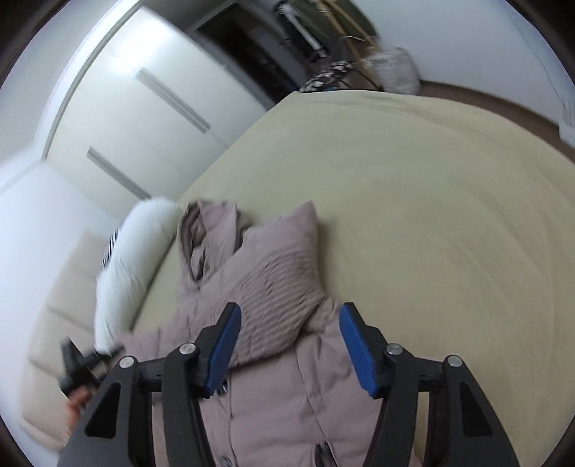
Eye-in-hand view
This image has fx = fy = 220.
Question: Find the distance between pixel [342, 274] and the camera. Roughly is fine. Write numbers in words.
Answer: Twenty-two centimetres.

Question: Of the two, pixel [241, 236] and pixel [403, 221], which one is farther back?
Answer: Pixel [241, 236].

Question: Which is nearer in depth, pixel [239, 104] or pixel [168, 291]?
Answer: Pixel [168, 291].

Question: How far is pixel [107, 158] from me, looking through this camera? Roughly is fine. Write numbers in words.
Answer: One hundred forty-eight centimetres.

